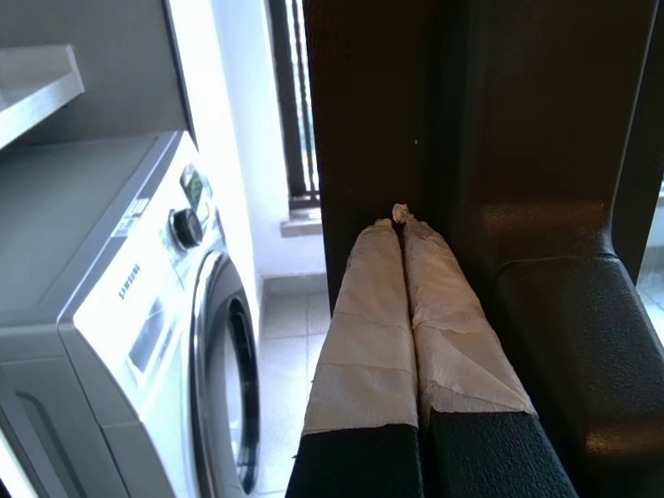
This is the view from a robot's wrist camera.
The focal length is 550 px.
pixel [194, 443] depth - 0.700 meters.
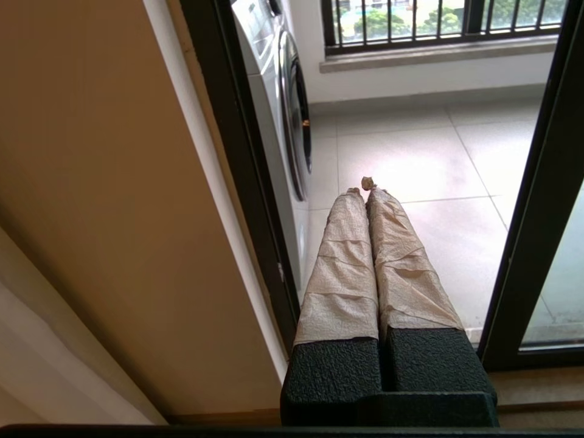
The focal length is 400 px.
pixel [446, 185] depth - 1.520 meters.
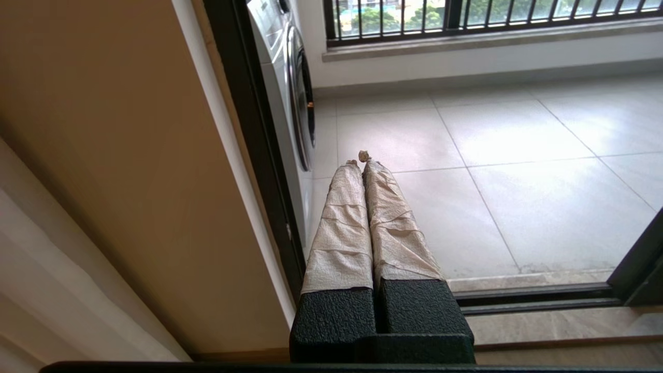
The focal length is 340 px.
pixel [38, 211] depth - 0.519 meters.
